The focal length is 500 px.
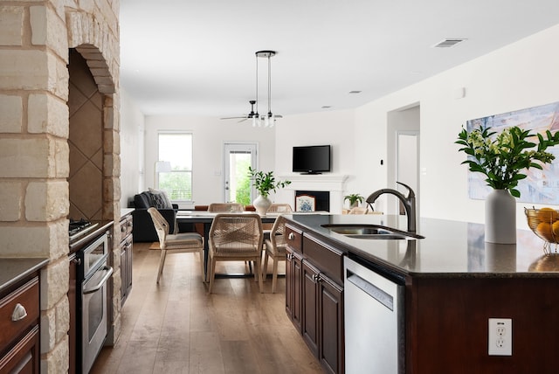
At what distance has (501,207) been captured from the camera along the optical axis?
2059mm

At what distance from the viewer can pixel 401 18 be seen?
189 inches

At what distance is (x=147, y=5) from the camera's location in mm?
4391

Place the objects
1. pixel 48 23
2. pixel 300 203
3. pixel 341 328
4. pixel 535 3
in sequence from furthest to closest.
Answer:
1. pixel 300 203
2. pixel 535 3
3. pixel 341 328
4. pixel 48 23

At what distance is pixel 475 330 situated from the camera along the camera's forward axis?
1548 millimetres

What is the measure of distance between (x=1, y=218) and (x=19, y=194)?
0.12m

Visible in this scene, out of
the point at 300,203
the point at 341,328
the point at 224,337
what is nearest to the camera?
the point at 341,328

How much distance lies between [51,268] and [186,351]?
1548mm

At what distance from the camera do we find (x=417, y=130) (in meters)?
9.52

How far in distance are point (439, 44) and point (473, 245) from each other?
13.8ft

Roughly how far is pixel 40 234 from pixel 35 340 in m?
0.40

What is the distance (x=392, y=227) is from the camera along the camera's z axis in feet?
9.29

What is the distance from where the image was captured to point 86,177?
3432 millimetres

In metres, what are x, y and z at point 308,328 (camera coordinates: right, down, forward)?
(0.17, 0.83, 2.96)

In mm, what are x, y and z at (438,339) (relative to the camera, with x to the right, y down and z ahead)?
(487, 468, 1541)

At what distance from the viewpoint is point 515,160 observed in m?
2.02

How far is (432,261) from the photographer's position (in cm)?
167

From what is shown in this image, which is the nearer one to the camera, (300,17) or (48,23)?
(48,23)

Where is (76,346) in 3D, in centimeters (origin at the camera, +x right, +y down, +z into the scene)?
(-98, 77, 243)

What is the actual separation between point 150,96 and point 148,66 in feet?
8.50

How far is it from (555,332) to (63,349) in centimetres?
183

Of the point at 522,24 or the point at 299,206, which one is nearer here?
the point at 522,24

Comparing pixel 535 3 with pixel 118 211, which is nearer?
pixel 118 211
